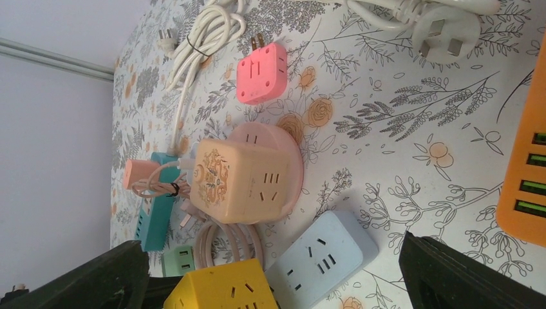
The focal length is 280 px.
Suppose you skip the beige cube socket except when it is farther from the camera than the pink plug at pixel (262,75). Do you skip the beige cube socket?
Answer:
yes
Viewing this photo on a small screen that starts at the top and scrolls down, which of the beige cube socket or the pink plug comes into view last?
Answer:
the beige cube socket
